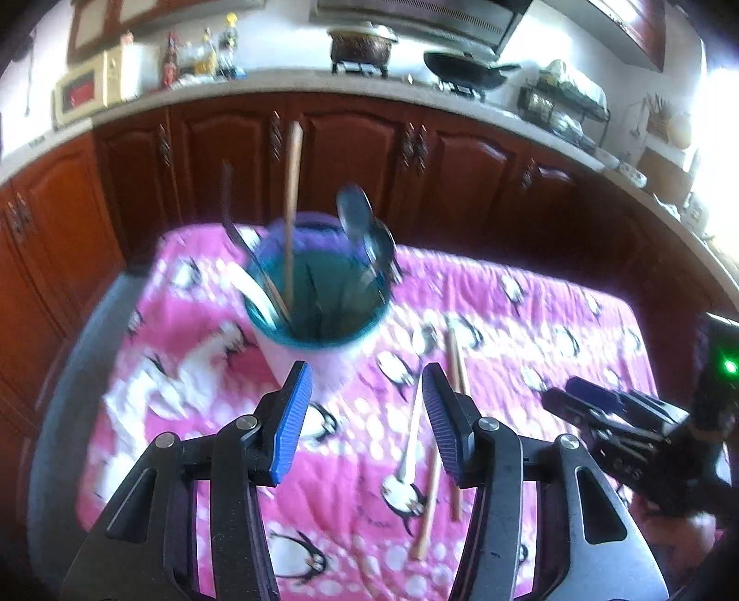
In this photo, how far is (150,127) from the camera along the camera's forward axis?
604mm

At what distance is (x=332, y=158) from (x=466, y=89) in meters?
0.62

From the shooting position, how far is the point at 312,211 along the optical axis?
3.010 ft

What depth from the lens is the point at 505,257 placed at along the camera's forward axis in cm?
107.3

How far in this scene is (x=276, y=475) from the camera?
62 millimetres

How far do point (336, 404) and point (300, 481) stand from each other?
8.8 cm

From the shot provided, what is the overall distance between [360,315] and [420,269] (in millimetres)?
178

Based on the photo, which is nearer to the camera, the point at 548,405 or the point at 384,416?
the point at 548,405

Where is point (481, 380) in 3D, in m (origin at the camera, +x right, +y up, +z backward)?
(0.141, -0.094, -0.317)

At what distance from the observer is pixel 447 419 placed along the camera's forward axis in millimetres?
83

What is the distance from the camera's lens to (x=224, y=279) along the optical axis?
337 mm

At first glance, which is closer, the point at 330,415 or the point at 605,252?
the point at 330,415

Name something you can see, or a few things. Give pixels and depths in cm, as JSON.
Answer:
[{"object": "utensil cup", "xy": [318, 319], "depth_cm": 24.5}, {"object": "pink penguin cloth", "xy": [554, 323], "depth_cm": 38.0}, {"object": "metal spoon", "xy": [408, 444], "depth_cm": 25.2}]

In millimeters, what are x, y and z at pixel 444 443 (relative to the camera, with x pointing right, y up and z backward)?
(26, -46, -83)

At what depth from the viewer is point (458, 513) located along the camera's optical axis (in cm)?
19.8

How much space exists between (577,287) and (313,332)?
1.486 ft

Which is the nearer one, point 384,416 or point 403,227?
point 384,416

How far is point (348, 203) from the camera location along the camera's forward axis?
22.4cm
